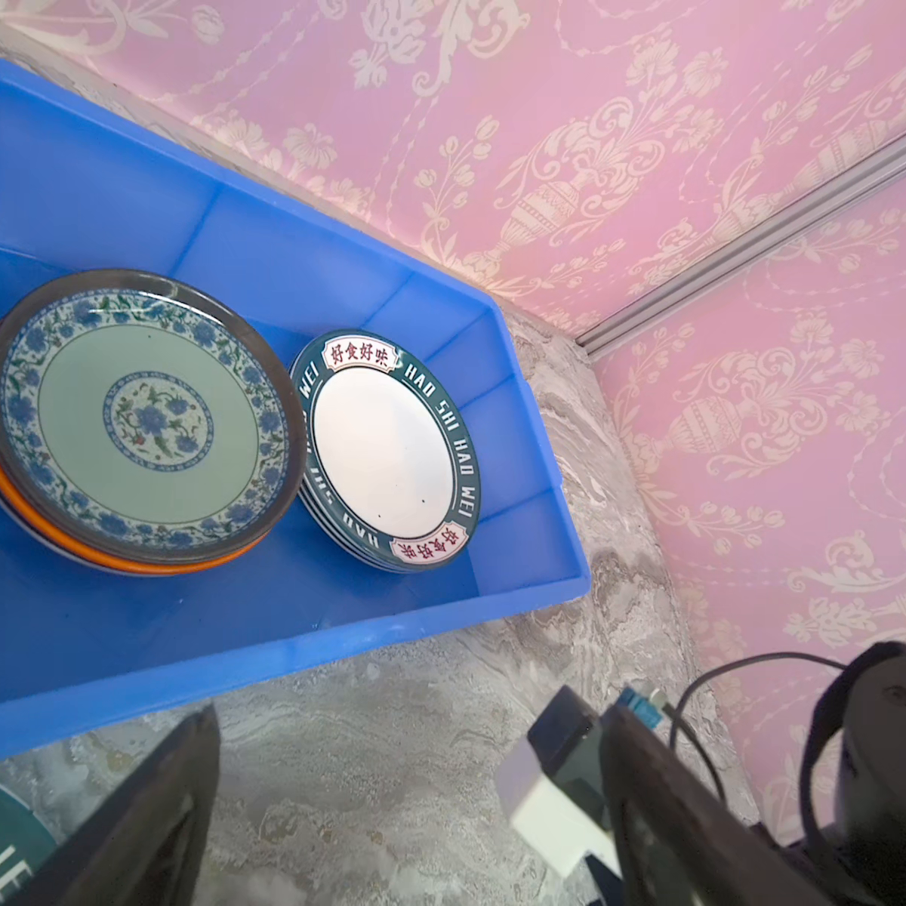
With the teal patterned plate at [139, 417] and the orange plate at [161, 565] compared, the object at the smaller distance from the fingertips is the orange plate.
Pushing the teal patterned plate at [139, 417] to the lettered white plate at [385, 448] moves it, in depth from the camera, farther
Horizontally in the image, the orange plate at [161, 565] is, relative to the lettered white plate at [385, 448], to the left.
